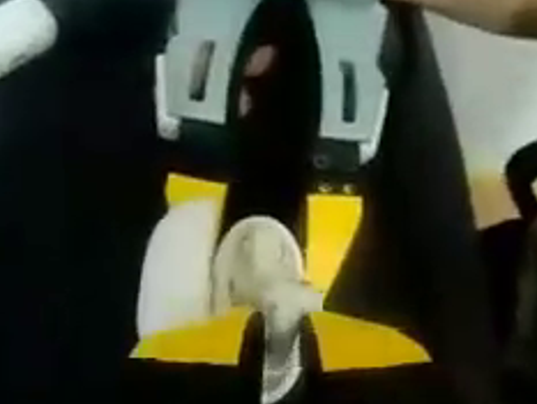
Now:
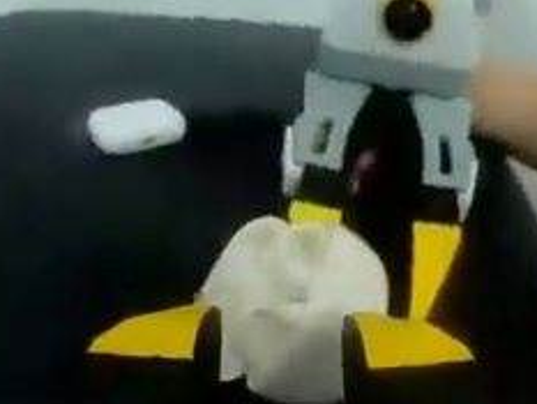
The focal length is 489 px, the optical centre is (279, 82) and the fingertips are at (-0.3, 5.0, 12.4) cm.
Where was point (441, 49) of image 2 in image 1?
out of view
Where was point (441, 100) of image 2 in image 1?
[347, 9]
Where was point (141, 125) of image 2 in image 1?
[10, 40]
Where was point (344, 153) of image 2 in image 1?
[228, 90]
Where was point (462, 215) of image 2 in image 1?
[365, 163]
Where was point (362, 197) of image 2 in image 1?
[253, 119]
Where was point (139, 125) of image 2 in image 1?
[7, 41]
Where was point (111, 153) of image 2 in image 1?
out of view
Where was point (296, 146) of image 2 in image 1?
[170, 88]
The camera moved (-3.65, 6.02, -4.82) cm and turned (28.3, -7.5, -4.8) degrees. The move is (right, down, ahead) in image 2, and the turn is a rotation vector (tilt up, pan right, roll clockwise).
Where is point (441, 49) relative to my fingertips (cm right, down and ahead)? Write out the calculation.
Match in image 1: out of view, so can't triangulate
Depth: about 21.8 cm
Right of the camera: about 7.5 cm
Down from the camera: about -1.5 cm
Offset = (right, down, depth) - fingertips = (7.5, -1.5, 21.8) - (-0.3, 5.0, 12.4) = (7.8, -6.5, 9.4) cm
Would the fingertips close on that exact spot? no
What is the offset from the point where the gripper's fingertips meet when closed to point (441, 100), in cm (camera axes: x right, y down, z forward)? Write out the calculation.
Match in image 1: (347, 9)
Lens distortion: small
Without the rotation = (347, 9) rotated by (-28.3, 7.5, 4.8) degrees = (416, 269)
Shift in y = 269 - 100 = 169 px
Pixels from centre = 269 - 82 = 187 px
Depth = (focal length * move down - pixels from centre * move ahead) / shift = (489 * 6.02 - 187 * (-4.82)) / 169 = (2943.78 - (-901.34)) / 169 = 3845.12 / 169 = 22.8 cm
Right of the camera: about 7.8 cm
Down from the camera: about 0.8 cm
Offset = (right, down, depth) - fingertips = (7.8, 0.8, 22.8) - (-0.3, 5.0, 12.4) = (8.1, -4.2, 10.4) cm
Would the fingertips close on that exact spot? no
